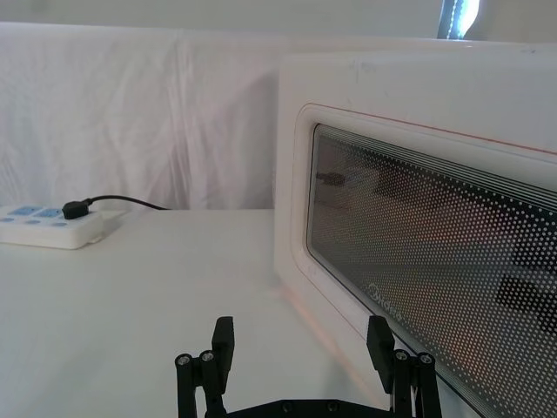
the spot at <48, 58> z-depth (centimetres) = 57.2
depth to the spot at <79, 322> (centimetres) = 33.6
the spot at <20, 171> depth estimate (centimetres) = 63.2
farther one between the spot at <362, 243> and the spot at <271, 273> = spot at <271, 273>
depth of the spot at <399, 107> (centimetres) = 19.7
